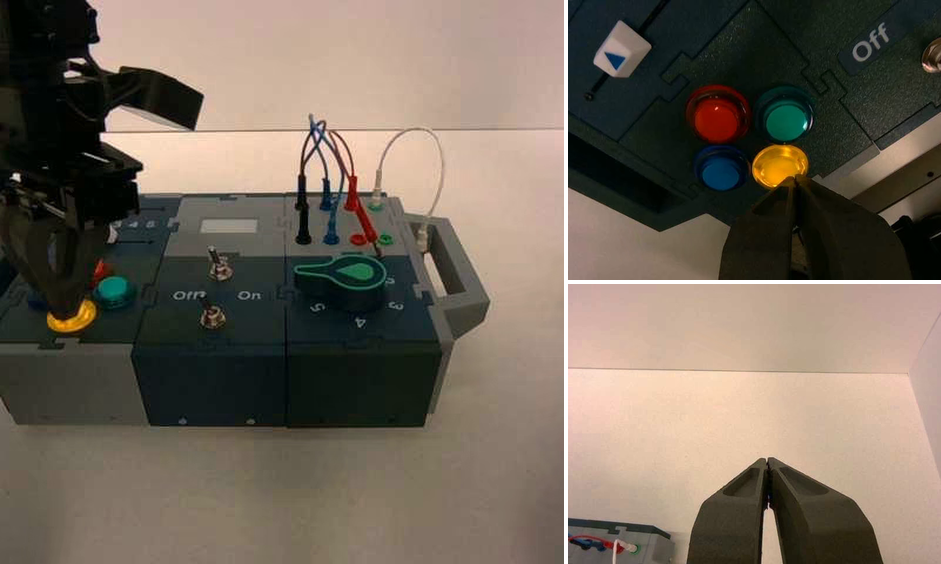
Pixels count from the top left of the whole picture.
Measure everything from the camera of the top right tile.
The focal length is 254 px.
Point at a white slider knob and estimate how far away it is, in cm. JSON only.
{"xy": [622, 48], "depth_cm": 9.4}
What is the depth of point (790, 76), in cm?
12.1
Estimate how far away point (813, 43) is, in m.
0.11
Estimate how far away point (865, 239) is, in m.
0.07
